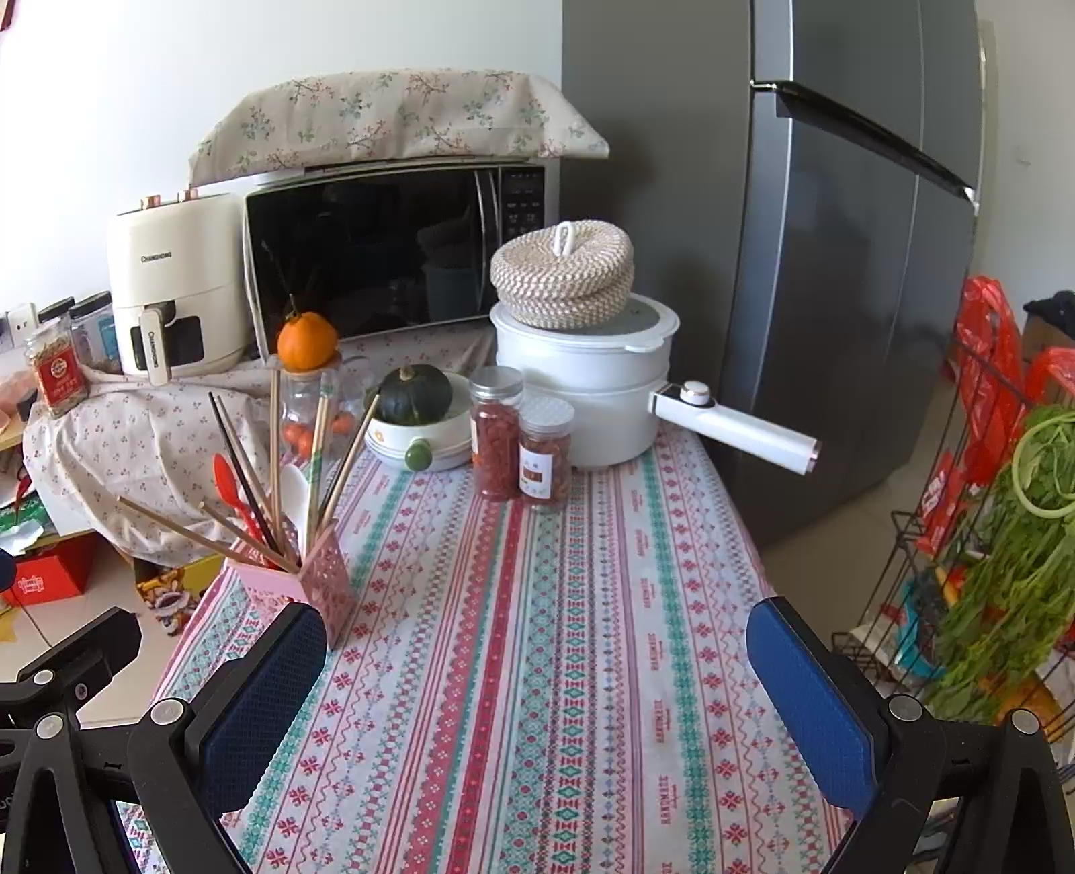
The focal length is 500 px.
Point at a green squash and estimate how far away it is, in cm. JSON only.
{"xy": [416, 417], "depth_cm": 59.5}
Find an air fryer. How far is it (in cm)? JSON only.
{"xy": [175, 288], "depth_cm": 56.3}
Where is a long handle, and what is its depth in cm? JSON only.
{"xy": [745, 431], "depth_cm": 52.8}
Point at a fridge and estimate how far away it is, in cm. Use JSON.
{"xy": [839, 235], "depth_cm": 59.0}
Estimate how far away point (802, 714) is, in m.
0.078
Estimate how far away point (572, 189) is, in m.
0.836
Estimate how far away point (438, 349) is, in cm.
79.7
